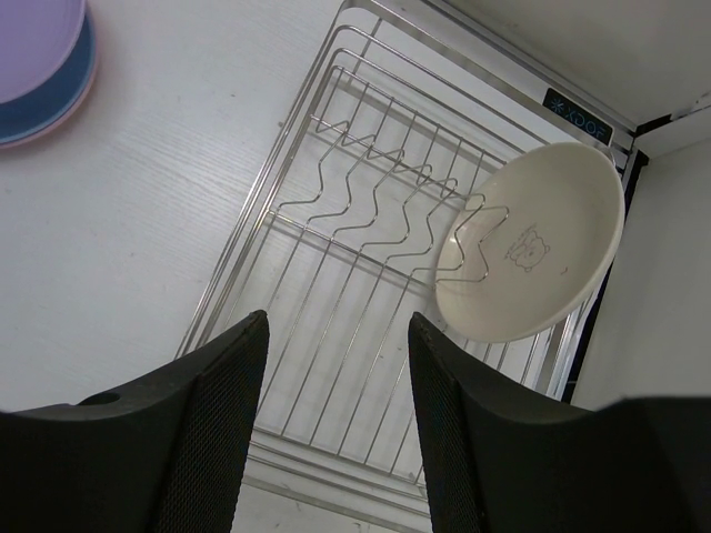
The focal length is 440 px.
Ignoring left-right and up-down, how far ahead of the fingers along the approach axis is the blue plate at (30, 113)? Measure in mm.

Estimated 249 millimetres.

Does reaching the purple plate at (40, 30) mean moving the hand left or right?

Hmm, left.

what sideways move puts the gripper in line with the blue plate at (30, 113)? Measure in mm.

Around 269 millimetres left.

would 460 millimetres of forward travel leave the gripper short of the dish rack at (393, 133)
Reply YES or NO.

NO.

how far is the purple plate at (40, 30) in front of gripper along the direction its pointing
Measure in mm.

Around 335 millimetres forward.

Tell me the sideways distance I'd have to cover to line up with the dish rack. Measure in mm.

Approximately 46 millimetres right.

